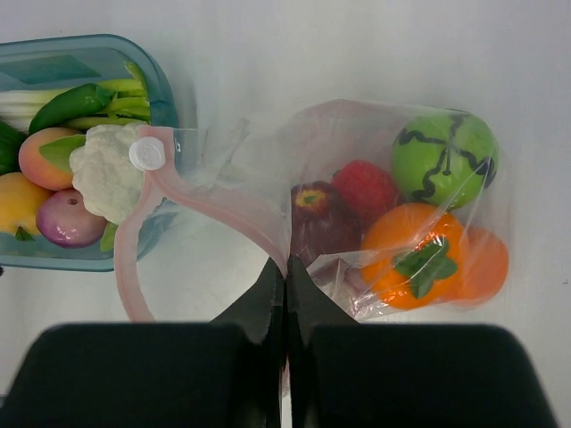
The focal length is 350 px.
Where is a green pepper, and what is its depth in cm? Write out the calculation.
Location: (86, 100)
Opposite edges: (65, 92), (73, 117)
Apparent size = sqrt((73 - 65)^2 + (117 - 92)^2) = 26 px
Real size ≈ 2.9 cm
Depth = focal length * real size / apparent size = 350 * 2.9 / 26 = 39.0 cm
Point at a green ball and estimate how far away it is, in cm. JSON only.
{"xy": [444, 155], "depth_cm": 28.1}
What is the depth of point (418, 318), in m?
0.364
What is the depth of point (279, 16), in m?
0.396
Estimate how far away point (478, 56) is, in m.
0.347
